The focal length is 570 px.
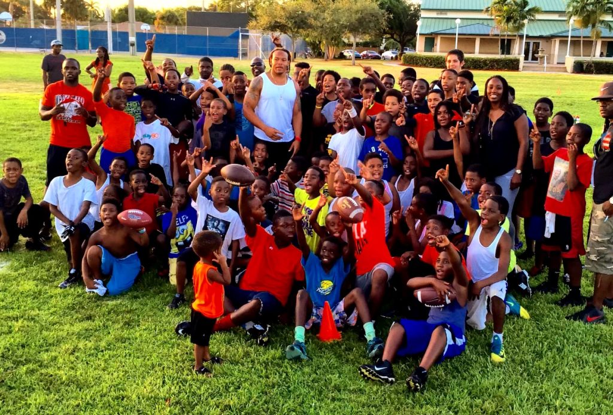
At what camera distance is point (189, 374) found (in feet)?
14.1

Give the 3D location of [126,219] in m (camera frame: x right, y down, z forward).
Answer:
(-1.78, 0.12, 5.61)

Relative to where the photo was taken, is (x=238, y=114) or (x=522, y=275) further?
(x=238, y=114)

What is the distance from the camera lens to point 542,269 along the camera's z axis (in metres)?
6.46

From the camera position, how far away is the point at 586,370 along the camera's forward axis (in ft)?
14.4

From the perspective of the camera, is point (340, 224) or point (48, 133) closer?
point (340, 224)

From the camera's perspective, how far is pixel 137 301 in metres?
5.59

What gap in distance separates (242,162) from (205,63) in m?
2.90

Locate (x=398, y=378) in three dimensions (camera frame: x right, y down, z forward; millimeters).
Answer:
(701, 1299, 4309)

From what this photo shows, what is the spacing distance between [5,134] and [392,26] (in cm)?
5983

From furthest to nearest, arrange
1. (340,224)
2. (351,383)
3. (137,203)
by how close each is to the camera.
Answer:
(137,203) → (340,224) → (351,383)

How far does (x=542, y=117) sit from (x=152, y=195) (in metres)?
4.52

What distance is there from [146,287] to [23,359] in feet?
5.33

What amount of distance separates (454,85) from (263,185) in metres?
2.82

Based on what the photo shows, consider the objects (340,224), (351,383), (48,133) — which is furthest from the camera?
(48,133)

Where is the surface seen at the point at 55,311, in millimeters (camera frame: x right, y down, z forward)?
(-2348, 979, 5332)

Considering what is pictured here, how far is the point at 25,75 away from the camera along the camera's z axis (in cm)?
2630

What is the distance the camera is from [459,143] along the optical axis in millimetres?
6027

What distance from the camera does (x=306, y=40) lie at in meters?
57.0

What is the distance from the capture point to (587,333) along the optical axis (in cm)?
498

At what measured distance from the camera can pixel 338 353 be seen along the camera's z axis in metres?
4.65

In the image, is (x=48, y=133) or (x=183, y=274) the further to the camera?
(x=48, y=133)

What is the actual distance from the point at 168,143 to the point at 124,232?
173cm
